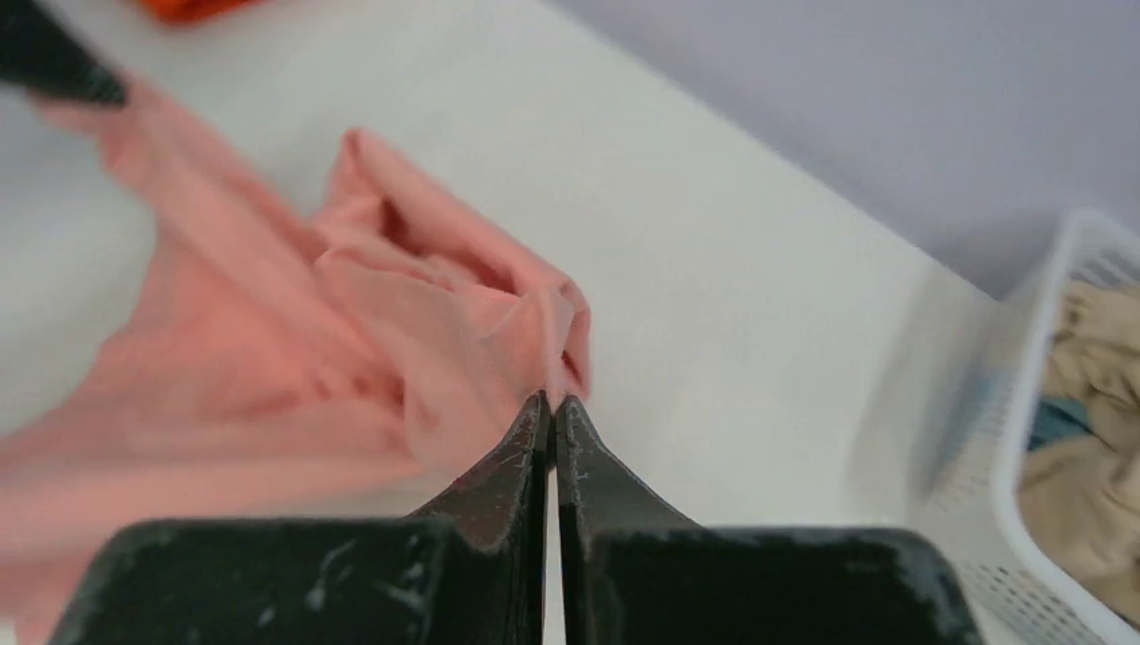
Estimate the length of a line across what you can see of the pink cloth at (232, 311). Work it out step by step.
Real size ~ 21.0 cm
Opposite edges: (142, 87), (308, 497)
Size in the image = sqrt((308 - 142)**2 + (497 - 87)**2) = 442 px
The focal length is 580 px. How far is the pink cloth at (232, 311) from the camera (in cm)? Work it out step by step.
Depth = focal length * real size / size in the image = 580 * 21.0 / 442 = 27.6 cm
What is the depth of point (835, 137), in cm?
53.6
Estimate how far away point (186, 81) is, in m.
0.40
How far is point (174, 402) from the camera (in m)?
0.29
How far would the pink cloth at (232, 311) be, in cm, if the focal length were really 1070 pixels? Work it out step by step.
Depth = focal length * real size / size in the image = 1070 * 21.0 / 442 = 50.8 cm
